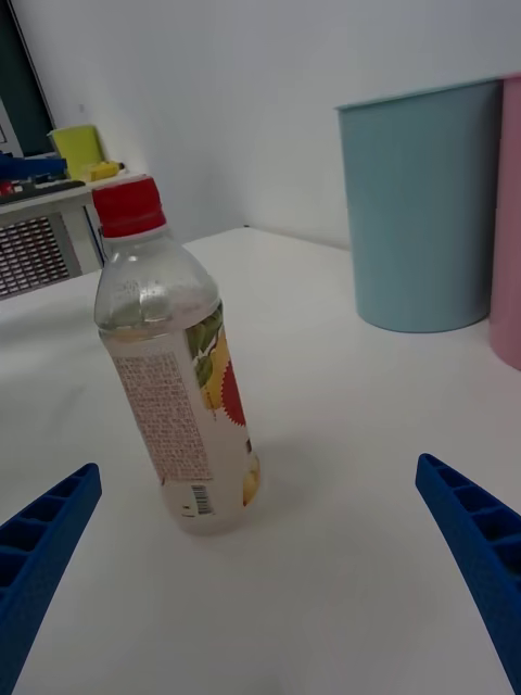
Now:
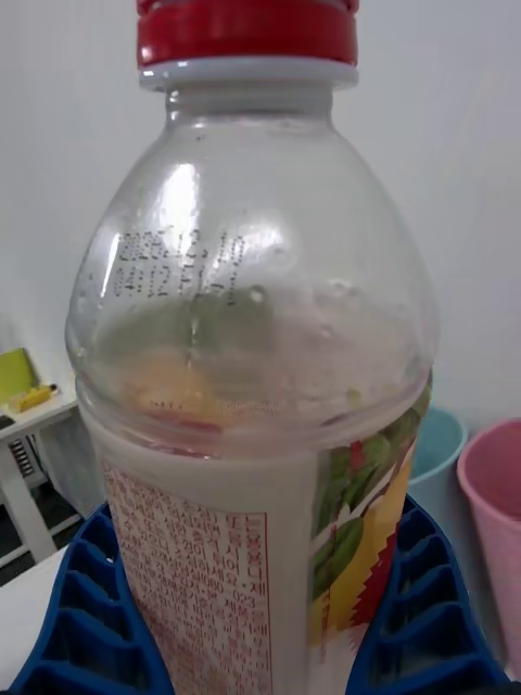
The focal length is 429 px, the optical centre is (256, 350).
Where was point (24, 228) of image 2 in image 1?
out of view
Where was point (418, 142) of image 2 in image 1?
out of view
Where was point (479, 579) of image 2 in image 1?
[489, 215]
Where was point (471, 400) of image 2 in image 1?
out of view
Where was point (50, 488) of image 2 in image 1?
hidden
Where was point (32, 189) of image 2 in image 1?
out of view
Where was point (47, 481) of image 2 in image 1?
hidden
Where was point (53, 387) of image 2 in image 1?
[122, 165]
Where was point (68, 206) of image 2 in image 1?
out of view
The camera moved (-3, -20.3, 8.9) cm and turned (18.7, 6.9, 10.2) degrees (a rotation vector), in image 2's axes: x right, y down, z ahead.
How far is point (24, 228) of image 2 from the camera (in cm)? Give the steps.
In image 1: out of view, so can't triangulate
Depth ≈ 125.4 cm
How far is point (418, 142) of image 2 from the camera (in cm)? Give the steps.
In image 1: out of view, so can't triangulate
Depth ≈ 35.5 cm
